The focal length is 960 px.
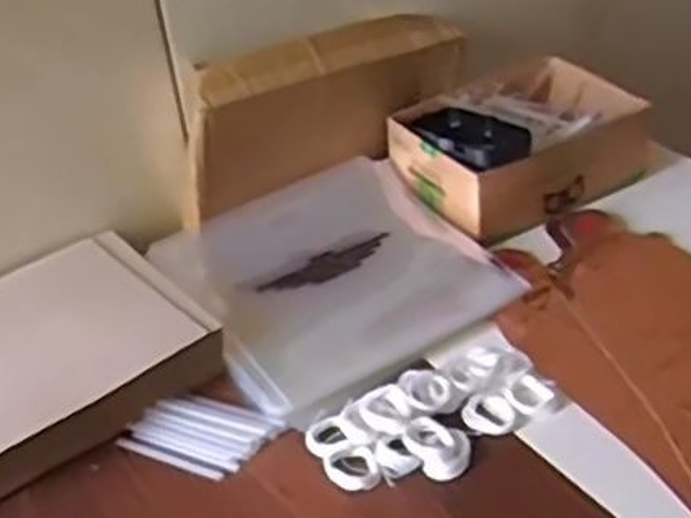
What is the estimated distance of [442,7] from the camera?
109.1cm

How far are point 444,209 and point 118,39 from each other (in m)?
0.432

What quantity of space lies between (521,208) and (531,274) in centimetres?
5.9

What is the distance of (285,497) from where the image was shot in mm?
588

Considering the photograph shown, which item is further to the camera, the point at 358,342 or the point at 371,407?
the point at 358,342

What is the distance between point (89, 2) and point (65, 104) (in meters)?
0.116

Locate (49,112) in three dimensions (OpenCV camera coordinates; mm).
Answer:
(-321, -159, 1032)

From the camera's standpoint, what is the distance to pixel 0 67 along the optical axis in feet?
3.304

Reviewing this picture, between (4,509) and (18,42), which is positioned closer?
(4,509)

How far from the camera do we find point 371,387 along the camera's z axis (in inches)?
25.39

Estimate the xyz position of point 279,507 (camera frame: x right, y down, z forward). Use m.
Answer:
(-0.040, 0.151, 0.583)

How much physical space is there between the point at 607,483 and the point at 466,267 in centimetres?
20.4

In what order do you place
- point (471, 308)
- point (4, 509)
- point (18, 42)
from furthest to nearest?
point (18, 42), point (471, 308), point (4, 509)

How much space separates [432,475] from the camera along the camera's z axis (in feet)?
1.932

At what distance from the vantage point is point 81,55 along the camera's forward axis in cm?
101.3

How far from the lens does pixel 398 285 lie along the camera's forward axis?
727 mm

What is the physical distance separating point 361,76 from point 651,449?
363mm

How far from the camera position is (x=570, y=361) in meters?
0.656

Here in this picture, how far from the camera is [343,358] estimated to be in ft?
2.323

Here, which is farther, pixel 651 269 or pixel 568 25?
pixel 568 25

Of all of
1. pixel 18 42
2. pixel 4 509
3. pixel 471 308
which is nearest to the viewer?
pixel 4 509

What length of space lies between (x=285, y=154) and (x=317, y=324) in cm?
16.6

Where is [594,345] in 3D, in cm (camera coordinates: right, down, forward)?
(17.0, 5.9, 65.8)
